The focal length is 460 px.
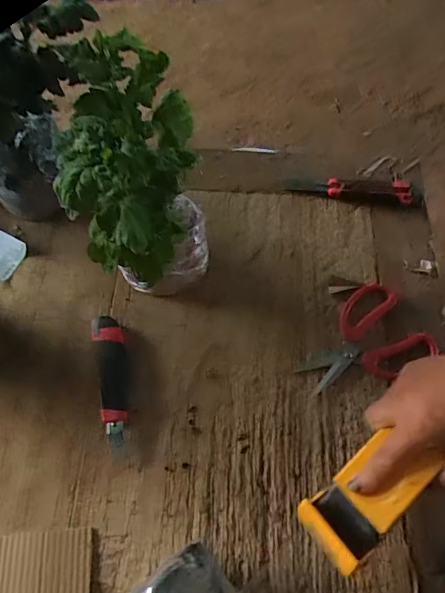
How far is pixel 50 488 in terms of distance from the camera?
1.710 ft

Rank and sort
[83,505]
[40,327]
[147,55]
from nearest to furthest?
[147,55], [83,505], [40,327]

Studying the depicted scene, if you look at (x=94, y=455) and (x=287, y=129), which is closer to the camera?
(x=94, y=455)

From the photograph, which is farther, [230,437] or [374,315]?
[374,315]

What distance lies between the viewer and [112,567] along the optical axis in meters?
0.496

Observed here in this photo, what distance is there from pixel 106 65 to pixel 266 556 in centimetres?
53.9

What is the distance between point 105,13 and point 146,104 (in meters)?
1.483

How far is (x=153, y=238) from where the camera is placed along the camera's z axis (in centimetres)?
42.5

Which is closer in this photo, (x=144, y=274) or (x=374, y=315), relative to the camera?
(x=144, y=274)

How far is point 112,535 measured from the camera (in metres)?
0.508

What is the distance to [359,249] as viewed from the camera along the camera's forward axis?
0.684m

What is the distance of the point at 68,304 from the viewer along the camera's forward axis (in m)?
0.619

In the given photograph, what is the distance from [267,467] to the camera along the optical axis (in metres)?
0.545

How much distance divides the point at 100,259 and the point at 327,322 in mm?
310

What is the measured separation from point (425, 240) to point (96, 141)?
1.669 feet

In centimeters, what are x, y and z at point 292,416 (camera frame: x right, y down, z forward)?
(8.7, 14.9, 57.2)

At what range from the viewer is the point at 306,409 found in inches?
22.67

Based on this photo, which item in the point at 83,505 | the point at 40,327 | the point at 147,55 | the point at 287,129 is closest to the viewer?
the point at 147,55

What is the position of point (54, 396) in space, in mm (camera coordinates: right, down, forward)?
(-206, 123, 565)

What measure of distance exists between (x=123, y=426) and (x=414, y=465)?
1.065 feet

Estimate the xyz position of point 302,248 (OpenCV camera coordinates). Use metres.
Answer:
(0.117, -0.069, 0.674)

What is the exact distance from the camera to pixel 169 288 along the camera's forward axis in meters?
0.625

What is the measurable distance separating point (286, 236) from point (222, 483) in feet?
1.164
